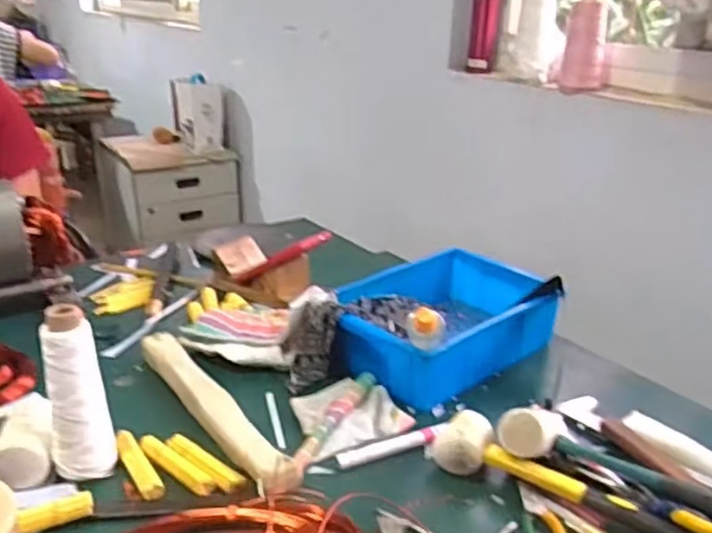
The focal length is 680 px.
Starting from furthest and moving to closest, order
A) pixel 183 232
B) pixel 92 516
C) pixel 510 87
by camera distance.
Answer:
1. pixel 183 232
2. pixel 510 87
3. pixel 92 516

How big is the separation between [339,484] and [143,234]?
89.01 inches

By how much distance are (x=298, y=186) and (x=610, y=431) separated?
181.7 cm

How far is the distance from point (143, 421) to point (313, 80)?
167.5 cm

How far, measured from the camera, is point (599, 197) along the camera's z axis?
52.12 inches

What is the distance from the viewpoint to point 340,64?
2110mm

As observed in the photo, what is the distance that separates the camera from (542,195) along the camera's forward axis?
142.1 cm

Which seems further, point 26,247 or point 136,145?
point 136,145

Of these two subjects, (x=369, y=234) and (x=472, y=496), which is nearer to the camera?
(x=472, y=496)

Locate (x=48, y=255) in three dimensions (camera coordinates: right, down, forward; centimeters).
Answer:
(-46.4, -1.6, 102.9)

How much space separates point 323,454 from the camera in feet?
2.314

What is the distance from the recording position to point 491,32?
158.0cm

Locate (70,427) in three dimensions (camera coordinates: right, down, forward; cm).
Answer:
(-27.3, 15.4, 64.5)

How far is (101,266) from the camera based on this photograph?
1182mm

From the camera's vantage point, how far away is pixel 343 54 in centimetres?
209.4

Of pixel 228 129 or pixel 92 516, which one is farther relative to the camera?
pixel 228 129

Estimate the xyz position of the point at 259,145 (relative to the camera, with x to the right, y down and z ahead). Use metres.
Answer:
(-0.374, -0.464, 2.651)

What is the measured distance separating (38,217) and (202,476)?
0.537 m

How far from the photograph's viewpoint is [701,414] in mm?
850

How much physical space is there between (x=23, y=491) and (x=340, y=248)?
2.367ft

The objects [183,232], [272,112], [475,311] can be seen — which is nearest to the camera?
[475,311]

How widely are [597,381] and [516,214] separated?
1.945 feet

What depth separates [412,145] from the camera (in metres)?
1.787
